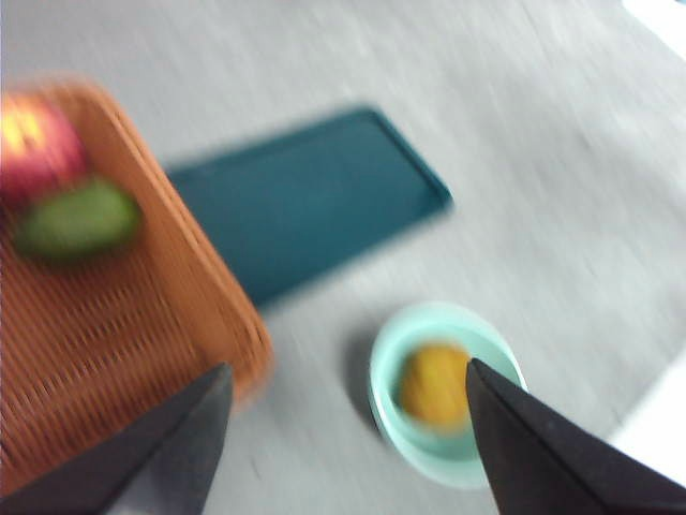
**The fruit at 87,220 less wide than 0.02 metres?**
No.

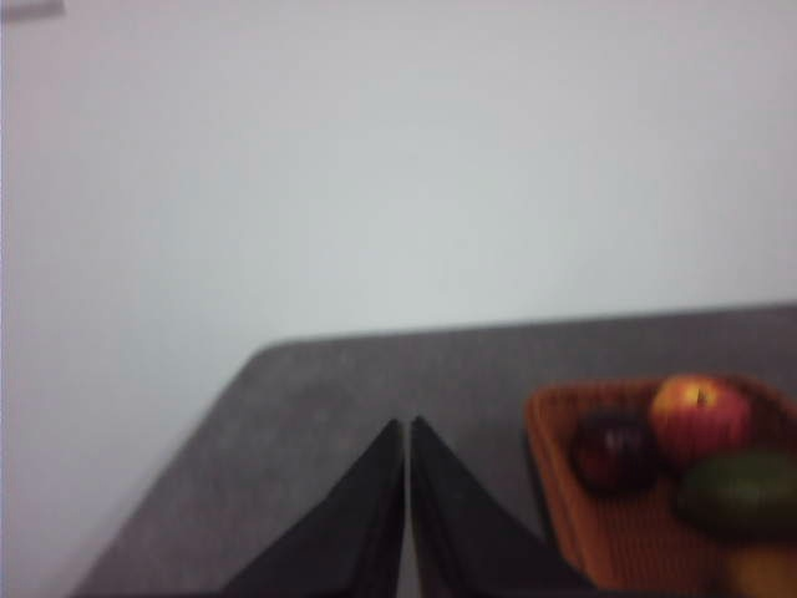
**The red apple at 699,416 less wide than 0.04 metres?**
No.

